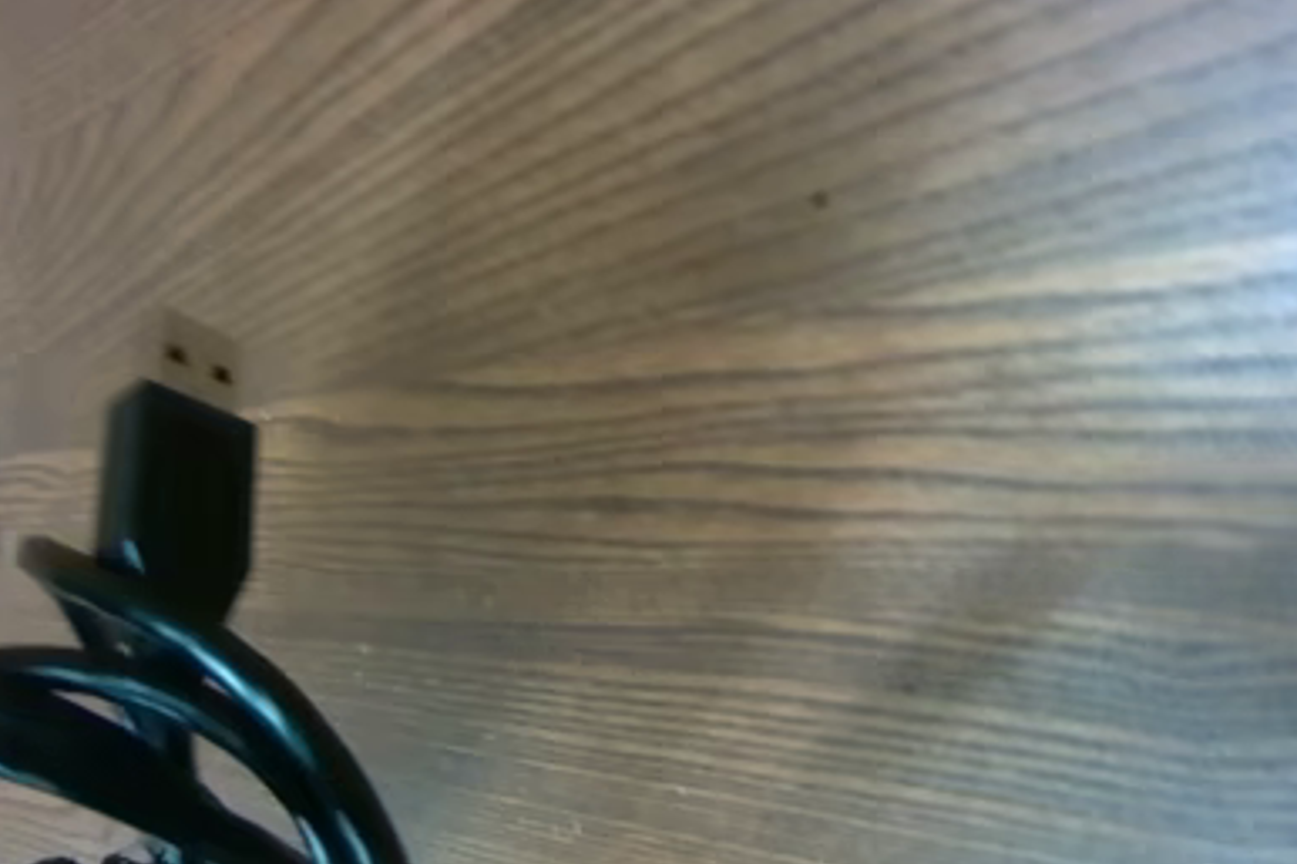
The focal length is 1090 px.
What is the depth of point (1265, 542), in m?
0.194
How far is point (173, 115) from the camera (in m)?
0.381
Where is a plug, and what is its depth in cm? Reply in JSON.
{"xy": [179, 448], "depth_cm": 12.8}
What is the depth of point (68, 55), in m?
0.418
